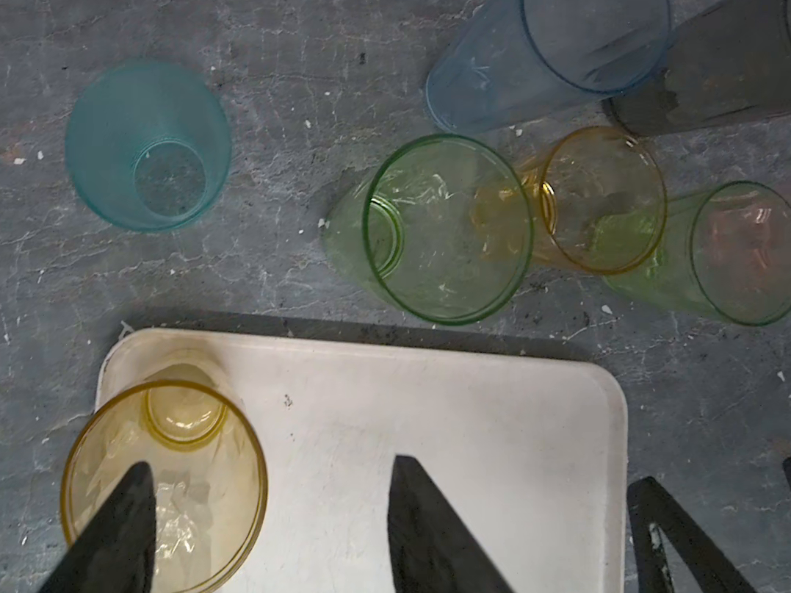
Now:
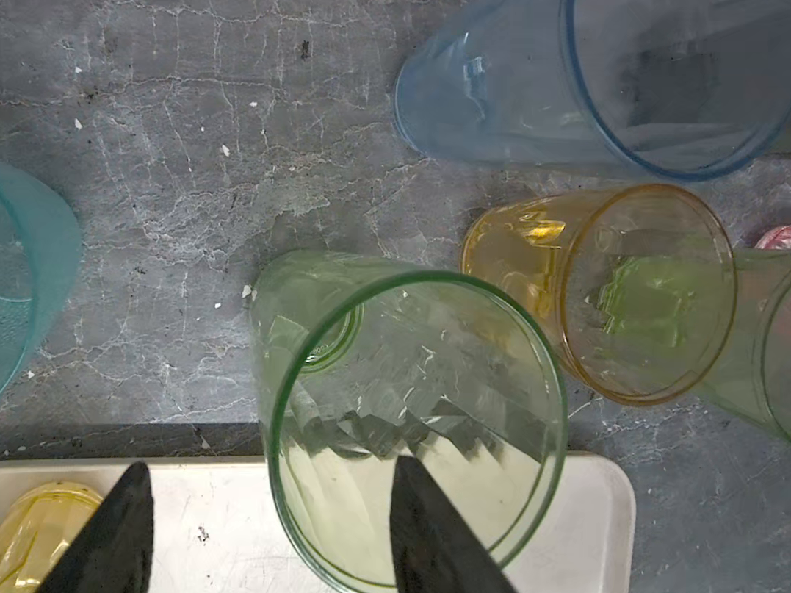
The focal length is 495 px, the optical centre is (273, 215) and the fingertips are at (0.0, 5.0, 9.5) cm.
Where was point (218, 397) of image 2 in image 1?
[300, 299]
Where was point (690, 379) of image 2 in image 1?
[637, 259]
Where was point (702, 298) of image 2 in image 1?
[642, 201]
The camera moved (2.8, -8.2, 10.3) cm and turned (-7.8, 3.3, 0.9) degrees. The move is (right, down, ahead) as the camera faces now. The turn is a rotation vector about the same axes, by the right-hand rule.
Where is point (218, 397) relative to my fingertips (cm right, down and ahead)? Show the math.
Same point in image 1: (300, 299)
Lens distortion: small
With the camera's turn undone = (300, 299) rotated by (7.8, -3.3, -0.9) degrees = (272, 231)
Shift in y = 231 - 397 = -166 px
Pixels from centre = 231 - 215 = 16 px
Depth = (focal length * move down - pixels from centre * move ahead) / shift = (495 * (-8.2) - 16 * 10.3) / (-166) = (-4059 - 164.8) / (-166) = -4223.8 / (-166) = 25.4 cm
Right of the camera: about -2.8 cm
Down from the camera: about 8.8 cm
Offset = (right, down, depth) - fingertips = (-2.8, 8.8, 25.4) - (0.0, 5.0, 9.5) = (-2.8, 3.8, 15.9) cm
Between the fingers? no
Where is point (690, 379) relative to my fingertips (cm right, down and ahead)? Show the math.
Same point in image 1: (637, 259)
Lens distortion: small
With the camera's turn undone = (637, 259) rotated by (7.8, -3.3, -0.9) degrees = (594, 186)
Shift in y = 186 - 379 = -193 px
Pixels from centre = 186 - 215 = -29 px
Depth = (focal length * move down - pixels from centre * move ahead) / shift = (495 * (-8.2) - (-29) * 10.3) / (-193) = (-4059 - (-298.7)) / (-193) = -3760.3 / (-193) = 19.5 cm
Right of the camera: about 16.5 cm
Down from the camera: about 6.1 cm
Offset = (right, down, depth) - fingertips = (16.5, 6.1, 19.5) - (0.0, 5.0, 9.5) = (16.5, 1.1, 10.0) cm
Between the fingers? no
